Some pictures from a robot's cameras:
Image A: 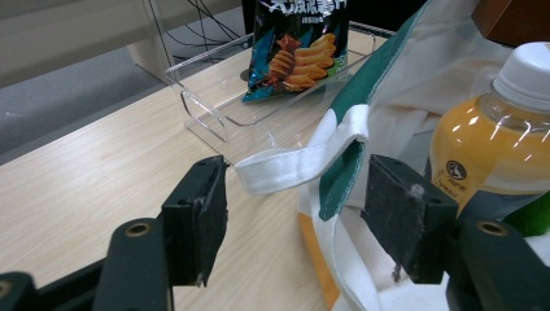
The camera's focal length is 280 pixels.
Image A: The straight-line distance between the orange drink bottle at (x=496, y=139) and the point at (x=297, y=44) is 9.6 inches.
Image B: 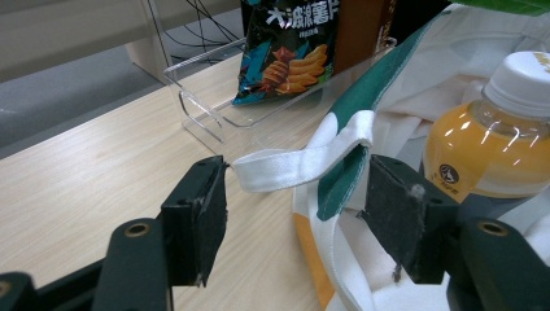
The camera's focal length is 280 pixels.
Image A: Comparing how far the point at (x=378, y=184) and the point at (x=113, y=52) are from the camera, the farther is the point at (x=113, y=52).
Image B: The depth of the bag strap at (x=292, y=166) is 6.5 inches.
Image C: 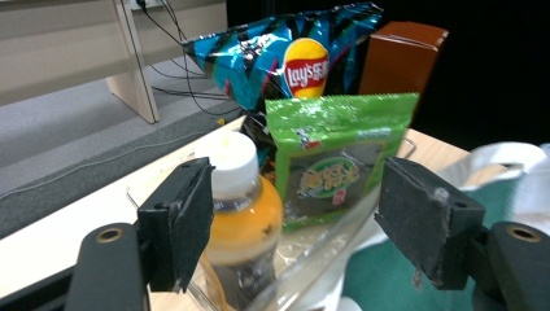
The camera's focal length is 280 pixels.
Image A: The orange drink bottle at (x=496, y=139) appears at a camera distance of 5.1 inches.
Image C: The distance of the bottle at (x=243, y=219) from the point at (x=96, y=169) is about 56.8 inches.
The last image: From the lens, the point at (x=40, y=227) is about 11.8 inches away.
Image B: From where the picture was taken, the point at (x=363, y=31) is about 12.8 inches away.
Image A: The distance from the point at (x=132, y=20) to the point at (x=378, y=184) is 63.0 inches.
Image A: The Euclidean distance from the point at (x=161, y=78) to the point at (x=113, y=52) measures 28.1 inches.
